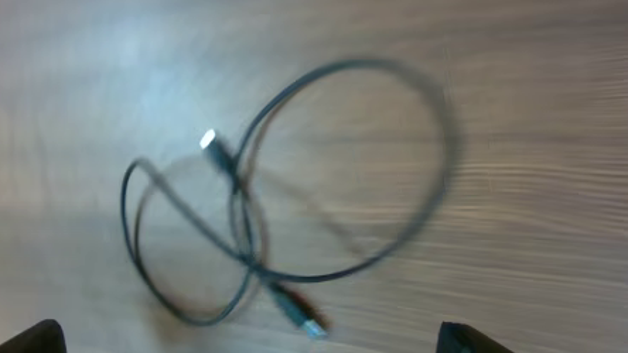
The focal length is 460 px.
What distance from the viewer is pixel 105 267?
37.6 cm

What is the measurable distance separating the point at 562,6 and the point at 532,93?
4.7 cm

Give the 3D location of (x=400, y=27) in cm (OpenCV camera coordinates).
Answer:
(5.2, -9.1, 28.7)

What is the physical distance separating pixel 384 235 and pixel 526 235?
3.12 inches

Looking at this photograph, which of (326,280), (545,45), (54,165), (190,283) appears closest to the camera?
(545,45)

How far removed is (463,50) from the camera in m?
0.276

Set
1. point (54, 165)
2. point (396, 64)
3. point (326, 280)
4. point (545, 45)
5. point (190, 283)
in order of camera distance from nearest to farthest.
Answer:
point (545, 45)
point (396, 64)
point (326, 280)
point (190, 283)
point (54, 165)

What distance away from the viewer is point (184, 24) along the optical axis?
1.098 ft

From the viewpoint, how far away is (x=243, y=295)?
13.13 inches

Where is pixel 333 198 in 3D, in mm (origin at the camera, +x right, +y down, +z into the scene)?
(11, 15, 307)

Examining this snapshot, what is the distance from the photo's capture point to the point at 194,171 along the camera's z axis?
1.117ft

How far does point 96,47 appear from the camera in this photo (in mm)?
362

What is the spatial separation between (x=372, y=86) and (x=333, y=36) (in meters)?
0.043

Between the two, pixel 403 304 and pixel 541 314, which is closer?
pixel 541 314

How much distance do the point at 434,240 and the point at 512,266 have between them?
0.143 feet

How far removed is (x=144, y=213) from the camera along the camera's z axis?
35.8 cm

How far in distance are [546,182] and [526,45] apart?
76mm

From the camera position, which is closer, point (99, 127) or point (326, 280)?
point (326, 280)

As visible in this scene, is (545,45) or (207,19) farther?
(207,19)

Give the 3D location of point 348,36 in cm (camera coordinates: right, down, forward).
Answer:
(2.1, -9.0, 29.7)

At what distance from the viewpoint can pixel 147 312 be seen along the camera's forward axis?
0.364 metres

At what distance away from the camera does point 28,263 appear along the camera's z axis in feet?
1.336

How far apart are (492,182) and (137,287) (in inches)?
10.92
